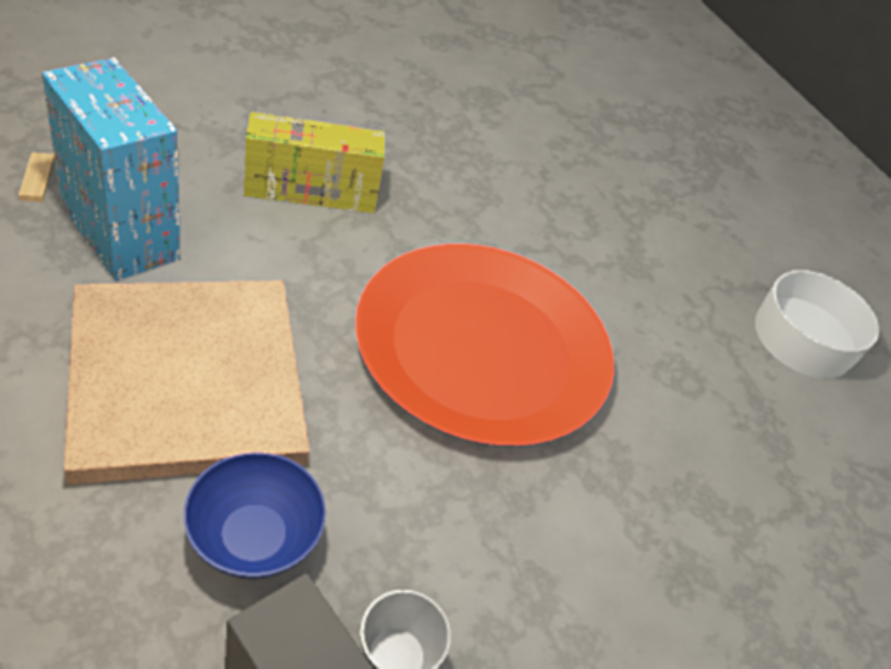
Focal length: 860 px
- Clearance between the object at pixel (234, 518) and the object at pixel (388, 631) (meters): 0.06
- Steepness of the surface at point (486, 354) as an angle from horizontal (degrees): 0
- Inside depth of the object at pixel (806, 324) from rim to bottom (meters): 0.04
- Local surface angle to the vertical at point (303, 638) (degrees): 90
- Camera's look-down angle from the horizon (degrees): 46
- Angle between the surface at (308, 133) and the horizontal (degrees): 0
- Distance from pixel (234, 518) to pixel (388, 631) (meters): 0.15
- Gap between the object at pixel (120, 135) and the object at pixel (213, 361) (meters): 0.02
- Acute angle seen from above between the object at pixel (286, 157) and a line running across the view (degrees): 2
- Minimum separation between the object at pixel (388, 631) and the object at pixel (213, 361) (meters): 0.15
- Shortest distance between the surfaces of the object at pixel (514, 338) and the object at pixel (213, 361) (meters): 0.06
